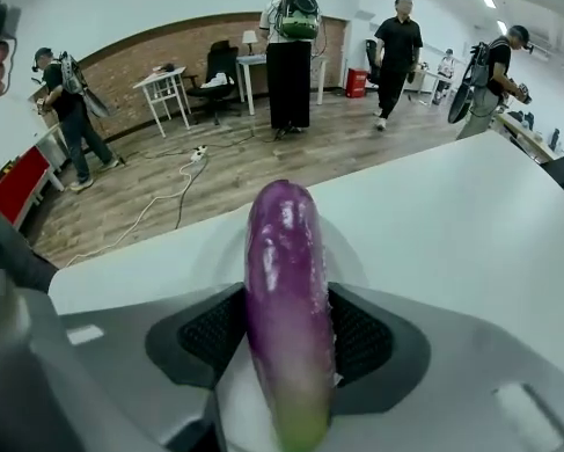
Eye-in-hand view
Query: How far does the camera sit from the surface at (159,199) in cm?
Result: 131 cm
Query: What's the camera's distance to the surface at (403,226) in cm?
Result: 15 cm
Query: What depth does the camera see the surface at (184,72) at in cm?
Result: 178 cm
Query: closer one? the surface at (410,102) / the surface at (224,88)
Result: The surface at (224,88)
